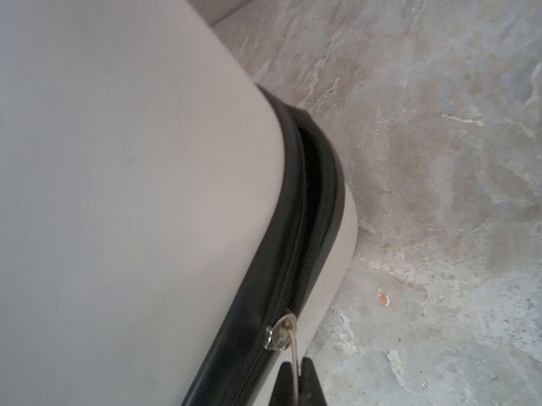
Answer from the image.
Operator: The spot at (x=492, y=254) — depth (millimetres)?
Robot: Maybe 149 millimetres.
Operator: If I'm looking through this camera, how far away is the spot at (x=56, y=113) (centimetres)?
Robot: Maybe 5.4 centimetres.
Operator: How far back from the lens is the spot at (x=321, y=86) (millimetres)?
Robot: 246 millimetres, roughly.
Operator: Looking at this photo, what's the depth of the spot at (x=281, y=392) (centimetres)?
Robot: That's 7.0 centimetres.
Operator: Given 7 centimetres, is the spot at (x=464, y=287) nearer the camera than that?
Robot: No.
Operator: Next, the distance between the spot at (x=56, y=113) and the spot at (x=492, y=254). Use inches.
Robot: 8.1 inches
